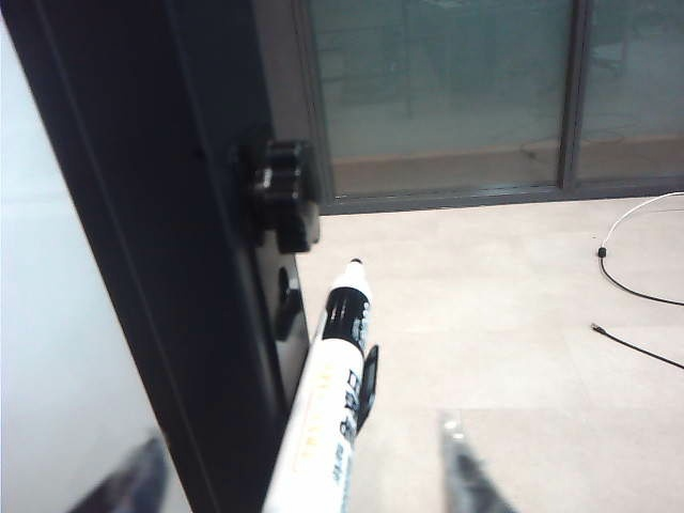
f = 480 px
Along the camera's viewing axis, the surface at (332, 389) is 10.9 cm out.
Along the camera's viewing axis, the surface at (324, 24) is 183.0 cm out.
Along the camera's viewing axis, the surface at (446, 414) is 116.8 cm out.
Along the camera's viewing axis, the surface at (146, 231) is 8.3 cm out.
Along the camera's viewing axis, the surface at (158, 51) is 6.8 cm out.
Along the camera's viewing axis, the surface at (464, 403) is 119.3 cm out.
